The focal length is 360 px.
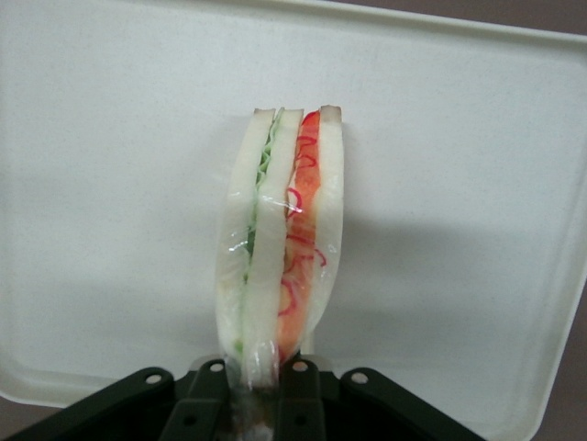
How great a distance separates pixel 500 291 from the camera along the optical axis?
0.228m

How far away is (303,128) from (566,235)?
0.596 ft

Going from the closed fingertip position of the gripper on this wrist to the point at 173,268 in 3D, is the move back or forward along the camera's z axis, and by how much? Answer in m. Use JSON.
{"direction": "forward", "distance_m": 0.065}

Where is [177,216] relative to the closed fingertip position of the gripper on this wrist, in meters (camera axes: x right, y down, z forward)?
(-0.062, -0.058, 0.058)

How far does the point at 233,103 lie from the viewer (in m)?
0.207

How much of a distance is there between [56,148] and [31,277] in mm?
87

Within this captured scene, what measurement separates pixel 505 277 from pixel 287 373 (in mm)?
177

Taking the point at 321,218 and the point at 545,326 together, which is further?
the point at 545,326

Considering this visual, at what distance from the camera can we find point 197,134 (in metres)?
0.211

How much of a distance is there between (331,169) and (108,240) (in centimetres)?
15.8

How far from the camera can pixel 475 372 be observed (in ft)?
0.789

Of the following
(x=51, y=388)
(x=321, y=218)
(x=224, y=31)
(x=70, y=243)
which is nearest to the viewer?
(x=321, y=218)

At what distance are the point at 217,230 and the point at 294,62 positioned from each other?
0.357ft

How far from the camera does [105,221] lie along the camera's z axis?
0.222 meters

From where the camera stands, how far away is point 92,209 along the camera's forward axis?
0.221m

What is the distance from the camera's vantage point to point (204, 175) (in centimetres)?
21.6

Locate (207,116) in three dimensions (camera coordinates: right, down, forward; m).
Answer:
(-0.052, -0.064, 0.208)

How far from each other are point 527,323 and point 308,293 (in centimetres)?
18.5

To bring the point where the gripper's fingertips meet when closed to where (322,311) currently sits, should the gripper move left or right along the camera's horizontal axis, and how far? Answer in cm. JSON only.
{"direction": "right", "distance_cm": 2.2}

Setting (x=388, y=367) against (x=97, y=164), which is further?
(x=388, y=367)

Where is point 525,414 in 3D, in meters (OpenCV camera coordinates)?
(0.159, 0.131, 0.246)

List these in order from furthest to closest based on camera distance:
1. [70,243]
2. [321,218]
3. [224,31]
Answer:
[70,243] → [224,31] → [321,218]

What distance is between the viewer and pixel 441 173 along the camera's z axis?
213 millimetres

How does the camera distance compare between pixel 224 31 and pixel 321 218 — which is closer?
pixel 321 218

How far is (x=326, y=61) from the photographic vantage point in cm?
20.1

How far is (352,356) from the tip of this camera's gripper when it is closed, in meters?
0.098

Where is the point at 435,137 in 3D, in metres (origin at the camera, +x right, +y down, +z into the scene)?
(0.082, -0.052, 0.209)
